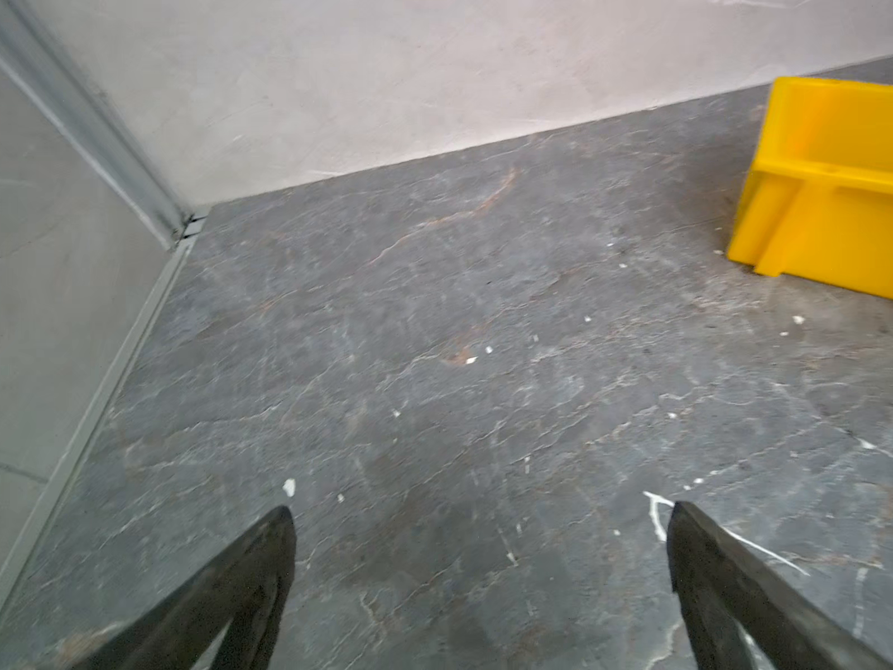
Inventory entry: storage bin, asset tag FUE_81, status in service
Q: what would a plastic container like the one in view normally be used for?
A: It's normally used for holding and sorting small parts or other items.
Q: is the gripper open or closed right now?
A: It's open, with a wide gap between the two fingers.
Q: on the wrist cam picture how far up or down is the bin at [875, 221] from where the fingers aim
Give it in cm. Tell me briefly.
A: Shift 3.9 centimeters up to line up.
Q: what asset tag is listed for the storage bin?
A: FUE_81
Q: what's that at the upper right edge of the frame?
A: It's a yellow plastic bin, partly cut off by the edge of the picture.
